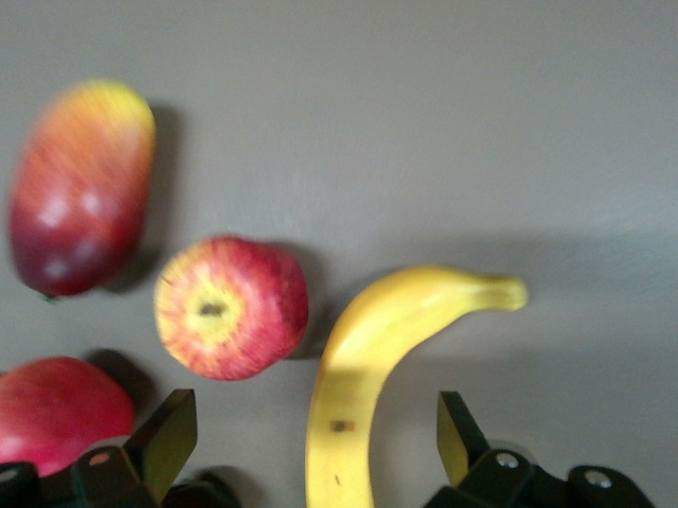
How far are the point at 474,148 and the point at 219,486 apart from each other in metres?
0.244

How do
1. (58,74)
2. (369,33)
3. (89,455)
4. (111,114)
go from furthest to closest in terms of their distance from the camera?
1. (58,74)
2. (369,33)
3. (111,114)
4. (89,455)

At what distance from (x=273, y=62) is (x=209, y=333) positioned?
16.0 centimetres

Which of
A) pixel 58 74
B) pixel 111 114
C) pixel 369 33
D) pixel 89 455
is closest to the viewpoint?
pixel 89 455

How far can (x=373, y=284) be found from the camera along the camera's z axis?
213 millimetres

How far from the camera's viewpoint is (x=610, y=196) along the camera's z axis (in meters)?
0.212

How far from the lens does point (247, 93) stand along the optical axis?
0.242m

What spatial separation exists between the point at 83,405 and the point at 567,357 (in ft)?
0.837

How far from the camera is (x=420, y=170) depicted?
0.746 ft

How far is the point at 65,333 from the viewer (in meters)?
0.263

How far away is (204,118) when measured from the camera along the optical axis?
0.809ft

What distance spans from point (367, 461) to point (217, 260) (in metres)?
0.123

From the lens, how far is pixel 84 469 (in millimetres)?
100

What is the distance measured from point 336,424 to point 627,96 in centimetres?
22.3

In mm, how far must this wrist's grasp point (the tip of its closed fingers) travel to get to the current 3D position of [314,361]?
75

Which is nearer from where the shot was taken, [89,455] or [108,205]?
[89,455]

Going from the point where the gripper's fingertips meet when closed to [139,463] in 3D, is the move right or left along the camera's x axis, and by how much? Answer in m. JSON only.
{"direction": "left", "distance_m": 0.046}

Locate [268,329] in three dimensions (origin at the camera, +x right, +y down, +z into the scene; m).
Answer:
(-0.032, 0.031, 0.178)

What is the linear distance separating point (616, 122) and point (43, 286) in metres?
0.312

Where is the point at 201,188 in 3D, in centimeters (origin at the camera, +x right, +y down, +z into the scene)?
(-8.5, -4.2, 24.7)

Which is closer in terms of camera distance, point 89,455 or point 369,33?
point 89,455

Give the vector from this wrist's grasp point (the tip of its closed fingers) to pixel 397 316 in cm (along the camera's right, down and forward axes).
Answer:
(3.7, -3.5, 3.1)

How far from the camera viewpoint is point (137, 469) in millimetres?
110

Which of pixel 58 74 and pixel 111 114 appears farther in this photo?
pixel 58 74

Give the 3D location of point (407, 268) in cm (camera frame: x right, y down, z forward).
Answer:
(3.6, 0.5, 23.0)

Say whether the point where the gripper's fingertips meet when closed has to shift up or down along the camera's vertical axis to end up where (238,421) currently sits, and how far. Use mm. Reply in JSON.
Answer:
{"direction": "down", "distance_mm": 36}

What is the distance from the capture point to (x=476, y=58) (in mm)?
222
